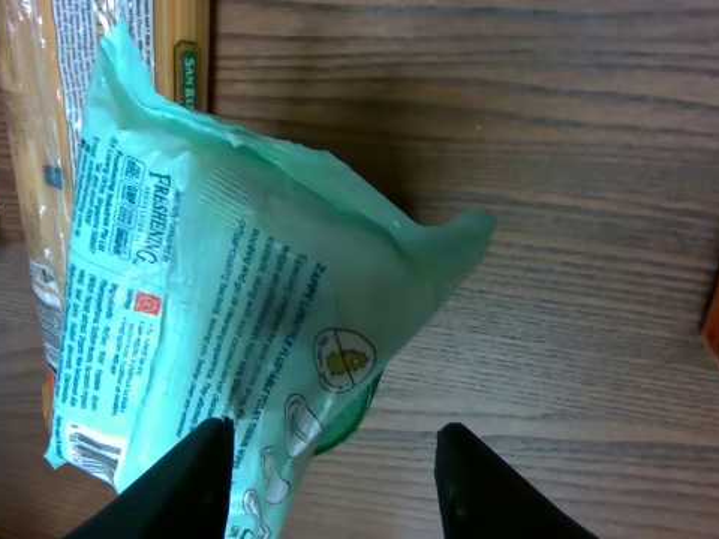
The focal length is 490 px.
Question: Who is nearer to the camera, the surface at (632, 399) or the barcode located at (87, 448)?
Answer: the barcode located at (87, 448)

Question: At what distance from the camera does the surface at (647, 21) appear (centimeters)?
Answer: around 14.8 cm

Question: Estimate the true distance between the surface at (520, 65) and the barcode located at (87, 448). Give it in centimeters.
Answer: around 17.0 cm

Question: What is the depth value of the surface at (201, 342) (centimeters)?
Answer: around 9.3 cm

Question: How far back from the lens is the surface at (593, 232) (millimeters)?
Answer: around 175 mm

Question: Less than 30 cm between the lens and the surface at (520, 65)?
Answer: yes

